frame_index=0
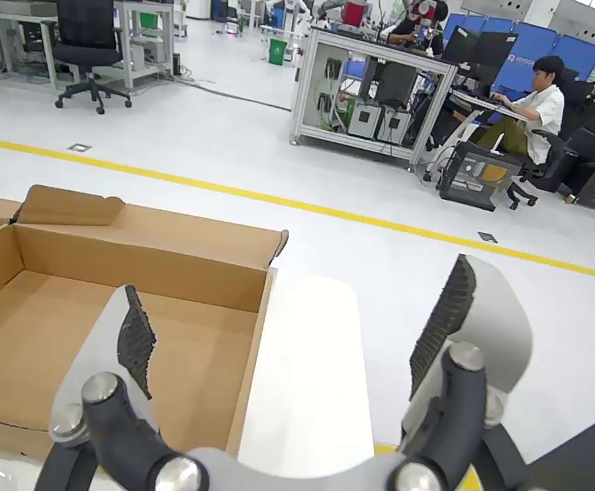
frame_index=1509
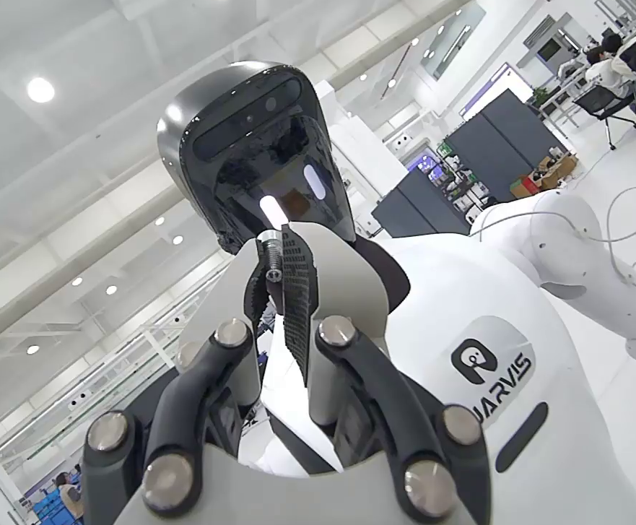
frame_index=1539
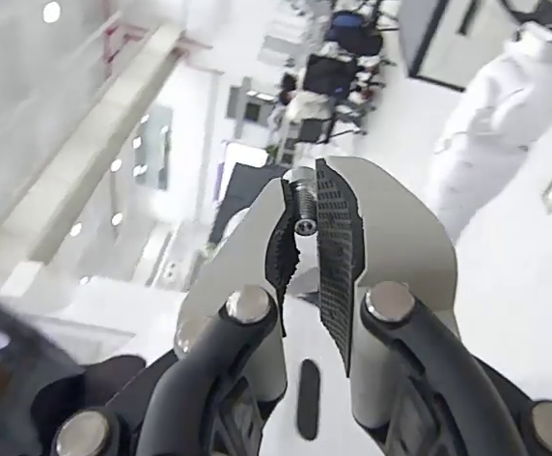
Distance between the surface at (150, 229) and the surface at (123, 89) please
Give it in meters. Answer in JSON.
{"answer_m": 1.82}
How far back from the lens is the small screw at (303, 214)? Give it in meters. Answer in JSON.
{"answer_m": 0.13}
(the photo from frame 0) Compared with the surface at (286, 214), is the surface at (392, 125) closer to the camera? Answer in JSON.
{"answer": false}
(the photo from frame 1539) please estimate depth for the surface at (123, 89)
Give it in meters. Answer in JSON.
{"answer_m": 6.08}
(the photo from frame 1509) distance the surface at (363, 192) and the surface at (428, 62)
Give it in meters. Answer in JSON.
{"answer_m": 3.27}
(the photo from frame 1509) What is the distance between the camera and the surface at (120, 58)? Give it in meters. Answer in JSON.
{"answer_m": 3.31}
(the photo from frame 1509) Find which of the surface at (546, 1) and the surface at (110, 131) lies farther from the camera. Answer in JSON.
{"answer": "surface at (546, 1)"}
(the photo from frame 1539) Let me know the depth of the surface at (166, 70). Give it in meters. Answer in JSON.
{"answer_m": 6.31}
